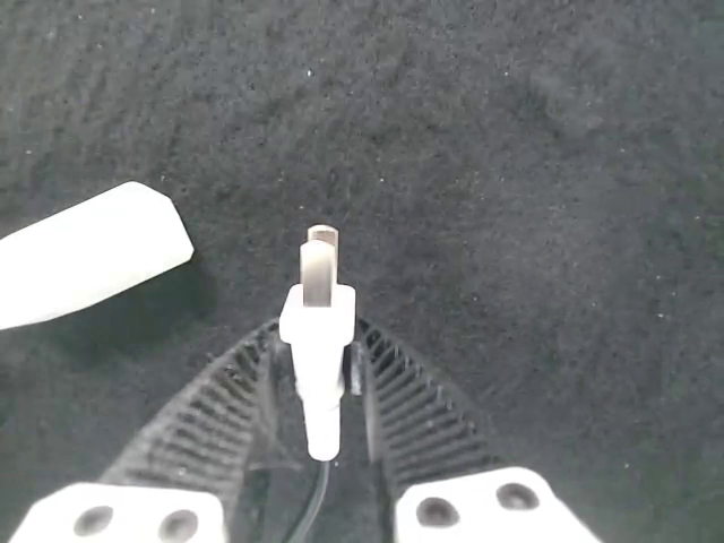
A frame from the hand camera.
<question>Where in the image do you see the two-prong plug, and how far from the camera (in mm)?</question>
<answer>319,328, 110 millimeters</answer>
